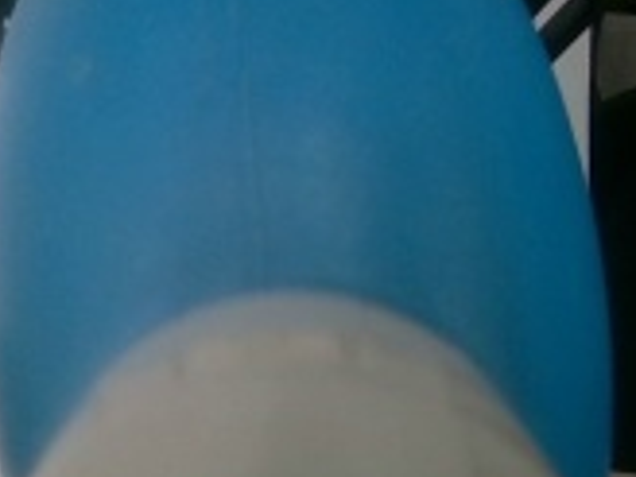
- what is distance between the surface at (630, 269) and the surface at (634, 428)
- 8.3 cm
- what is distance between the surface at (199, 250) and the surface at (385, 234)
- 2.0 cm
- what is distance between the surface at (222, 207) and the surface at (393, 285)
- 2.0 cm
